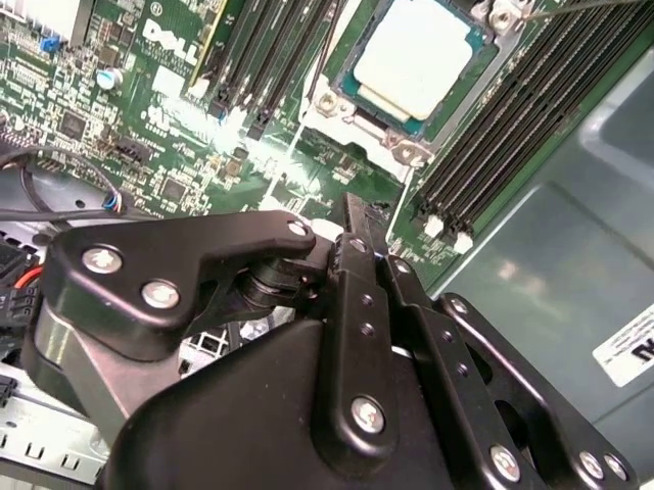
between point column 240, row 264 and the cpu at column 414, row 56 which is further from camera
It's the cpu at column 414, row 56.

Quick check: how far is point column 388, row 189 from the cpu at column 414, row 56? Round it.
I get 7 centimeters.

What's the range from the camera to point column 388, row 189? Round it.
About 22 centimeters from the camera.

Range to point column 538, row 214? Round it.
Close to 20 centimeters.

